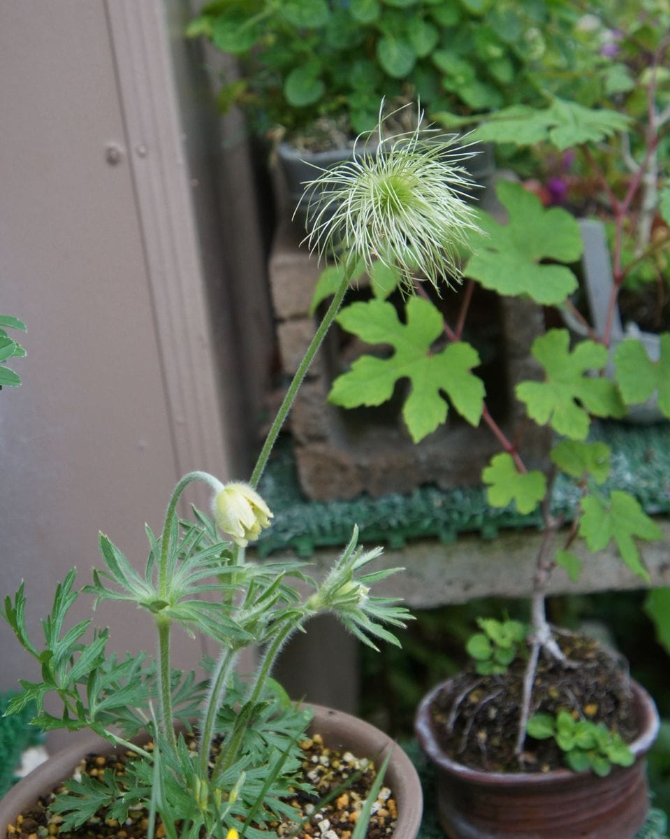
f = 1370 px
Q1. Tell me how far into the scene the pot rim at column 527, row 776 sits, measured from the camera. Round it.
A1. 61 centimeters

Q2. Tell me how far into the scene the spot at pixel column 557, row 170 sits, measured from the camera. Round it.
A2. 84 centimeters

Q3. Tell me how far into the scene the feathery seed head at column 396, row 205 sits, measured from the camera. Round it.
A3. 46 centimeters

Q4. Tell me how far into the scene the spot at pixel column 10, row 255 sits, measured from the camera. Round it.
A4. 57 centimeters

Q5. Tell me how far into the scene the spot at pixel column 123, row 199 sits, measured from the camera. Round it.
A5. 59 centimeters

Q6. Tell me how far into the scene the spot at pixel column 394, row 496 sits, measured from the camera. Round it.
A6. 69 centimeters

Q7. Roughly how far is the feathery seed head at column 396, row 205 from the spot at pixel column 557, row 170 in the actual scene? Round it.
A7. 40 centimeters

